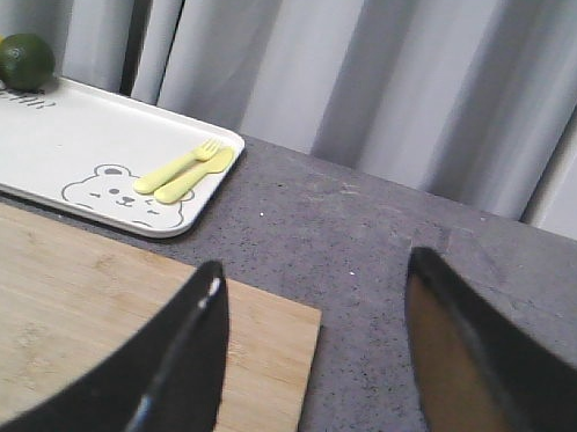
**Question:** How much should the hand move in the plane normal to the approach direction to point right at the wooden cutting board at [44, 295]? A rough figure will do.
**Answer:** It's 19 centimeters left and 17 centimeters down in the gripper's frame.

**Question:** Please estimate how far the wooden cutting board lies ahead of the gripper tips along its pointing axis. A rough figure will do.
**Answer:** It's 23 centimeters.

